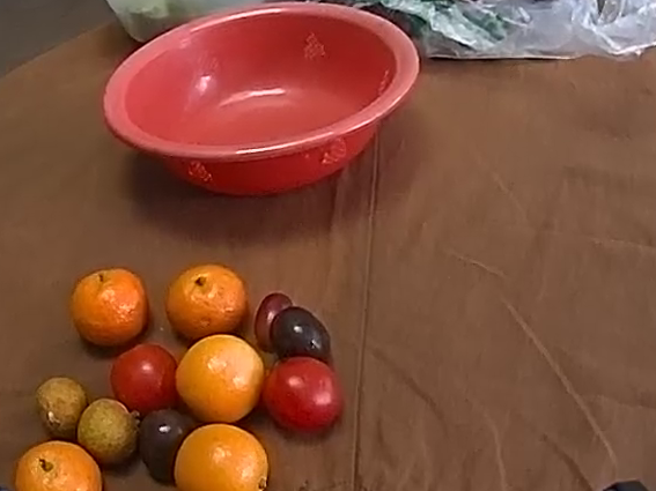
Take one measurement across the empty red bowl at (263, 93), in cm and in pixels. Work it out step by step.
True size: about 18.4 cm
Edges: (109, 129), (419, 73)
Size in pixels = sqrt((419 - 109)^2 + (129 - 73)^2) = 315 px
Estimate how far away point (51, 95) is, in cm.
56.4
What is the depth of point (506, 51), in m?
0.48
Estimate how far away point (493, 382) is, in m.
0.31
